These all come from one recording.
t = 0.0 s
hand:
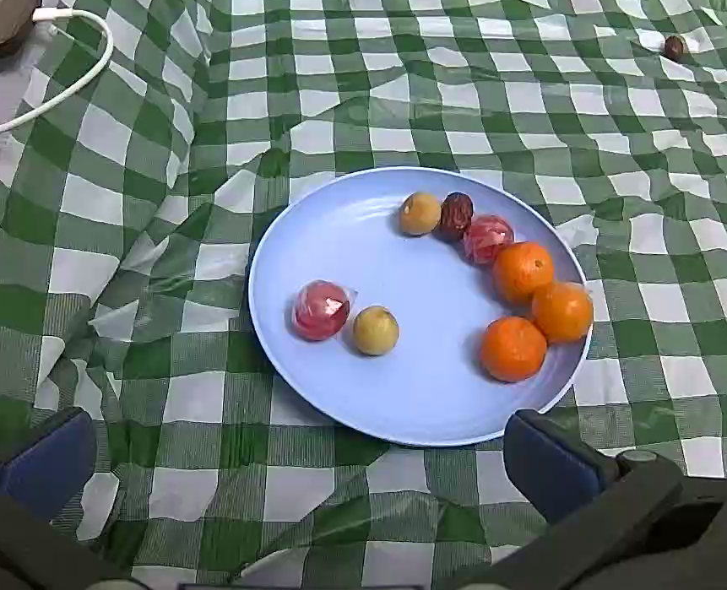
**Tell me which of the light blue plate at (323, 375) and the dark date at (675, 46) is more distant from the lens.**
The dark date

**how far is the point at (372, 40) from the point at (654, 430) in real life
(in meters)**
0.419 metres

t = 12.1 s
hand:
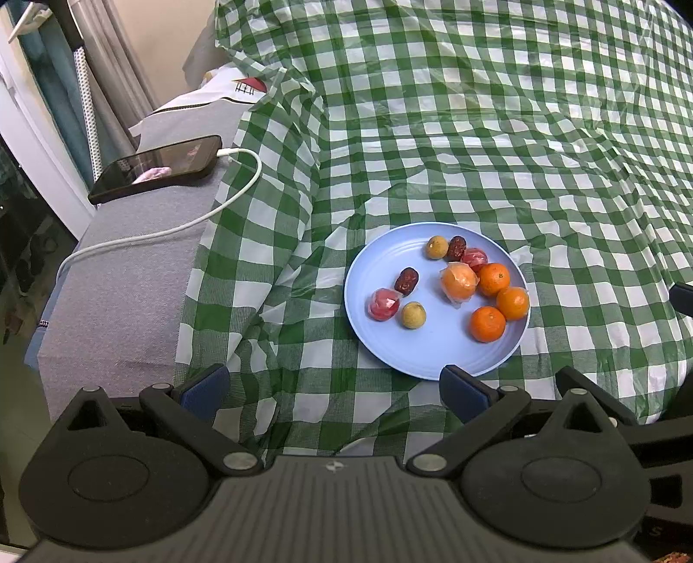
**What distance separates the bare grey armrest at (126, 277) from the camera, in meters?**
0.220 metres

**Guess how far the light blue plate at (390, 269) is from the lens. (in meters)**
0.364 metres

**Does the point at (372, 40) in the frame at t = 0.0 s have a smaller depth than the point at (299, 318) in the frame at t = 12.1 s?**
No

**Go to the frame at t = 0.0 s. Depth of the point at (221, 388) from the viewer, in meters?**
0.331 metres

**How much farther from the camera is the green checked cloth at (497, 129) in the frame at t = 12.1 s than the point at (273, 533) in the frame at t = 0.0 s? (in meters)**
0.236 metres

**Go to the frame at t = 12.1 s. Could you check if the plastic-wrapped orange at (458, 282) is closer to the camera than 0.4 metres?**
Yes

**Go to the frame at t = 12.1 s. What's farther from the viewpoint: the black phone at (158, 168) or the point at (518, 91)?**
The point at (518, 91)

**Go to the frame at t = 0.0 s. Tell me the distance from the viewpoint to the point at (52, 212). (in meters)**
0.275 metres

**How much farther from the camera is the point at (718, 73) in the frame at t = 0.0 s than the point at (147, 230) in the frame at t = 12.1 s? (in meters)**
0.304 metres

